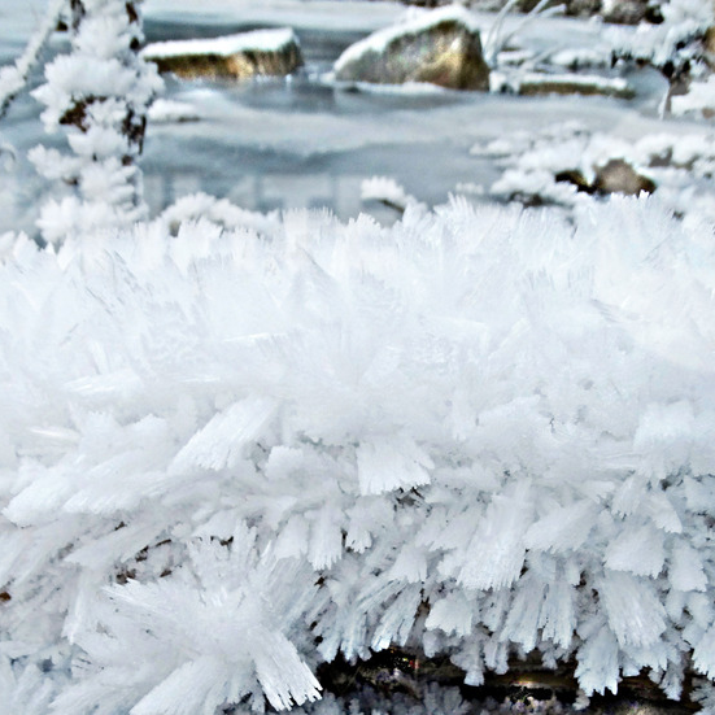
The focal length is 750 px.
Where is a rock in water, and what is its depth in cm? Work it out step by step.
Location: (229, 56)
Edges: (144, 59), (301, 52)
Size in pixels = sqrt((301 - 144)^2 + (59 - 52)^2) = 157 px
True size ≈ 40.0 cm
Depth = focal length * true size / size in pixels = 750 * 40.0 / 157 = 191.1 cm
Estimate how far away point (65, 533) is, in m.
0.573
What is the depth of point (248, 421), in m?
0.558
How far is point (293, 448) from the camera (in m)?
0.564
